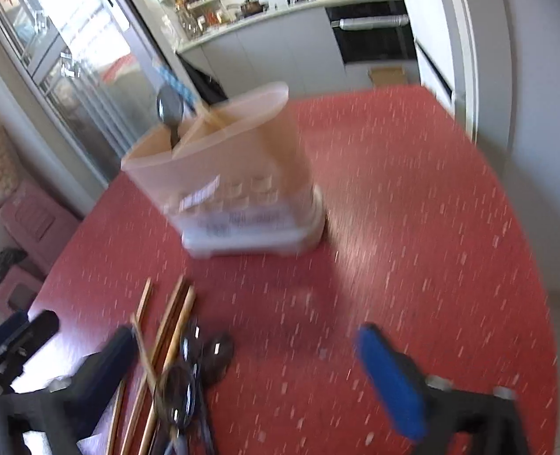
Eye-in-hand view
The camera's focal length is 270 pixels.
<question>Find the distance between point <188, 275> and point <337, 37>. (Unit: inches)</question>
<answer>Just about 72 inches.</answer>
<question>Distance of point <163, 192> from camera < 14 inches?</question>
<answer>yes</answer>
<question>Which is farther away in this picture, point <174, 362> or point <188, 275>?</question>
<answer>Point <188, 275> is further.</answer>
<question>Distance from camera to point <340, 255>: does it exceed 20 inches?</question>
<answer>no</answer>
